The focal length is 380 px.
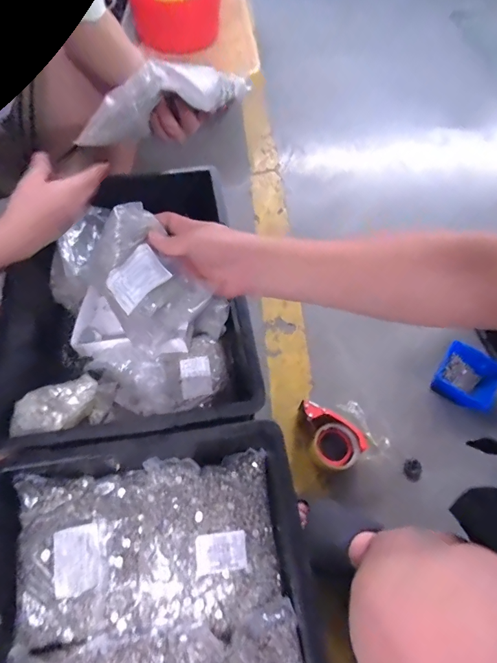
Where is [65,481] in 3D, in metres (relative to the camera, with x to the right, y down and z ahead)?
(-0.237, 0.194, 0.494)

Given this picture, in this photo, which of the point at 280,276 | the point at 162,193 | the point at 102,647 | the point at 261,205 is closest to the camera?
the point at 280,276

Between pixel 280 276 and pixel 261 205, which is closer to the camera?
pixel 280 276

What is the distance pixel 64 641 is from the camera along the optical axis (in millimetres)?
434

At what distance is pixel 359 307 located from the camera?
1.253 ft

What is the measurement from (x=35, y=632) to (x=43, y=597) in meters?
0.039

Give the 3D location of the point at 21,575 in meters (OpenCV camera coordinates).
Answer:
(-0.260, 0.279, 0.438)

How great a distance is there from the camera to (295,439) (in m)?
0.774

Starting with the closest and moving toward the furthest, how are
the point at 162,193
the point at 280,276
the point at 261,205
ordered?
1. the point at 280,276
2. the point at 162,193
3. the point at 261,205

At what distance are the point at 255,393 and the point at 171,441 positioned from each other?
0.434 feet

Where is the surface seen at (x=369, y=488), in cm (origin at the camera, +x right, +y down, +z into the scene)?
(23.4, 30.4, 74.0)

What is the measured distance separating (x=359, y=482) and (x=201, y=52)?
125.1 centimetres

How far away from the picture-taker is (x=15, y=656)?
40.7 cm

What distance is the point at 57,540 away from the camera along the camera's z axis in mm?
453

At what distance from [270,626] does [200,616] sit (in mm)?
80

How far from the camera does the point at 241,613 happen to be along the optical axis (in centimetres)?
44.8

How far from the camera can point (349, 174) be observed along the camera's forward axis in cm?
135.3

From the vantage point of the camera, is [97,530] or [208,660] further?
[97,530]

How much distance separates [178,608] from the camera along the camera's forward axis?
1.445ft

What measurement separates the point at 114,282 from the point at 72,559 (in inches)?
12.84

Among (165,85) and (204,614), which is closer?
(165,85)

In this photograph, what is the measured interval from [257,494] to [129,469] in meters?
0.175

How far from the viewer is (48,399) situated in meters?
0.537
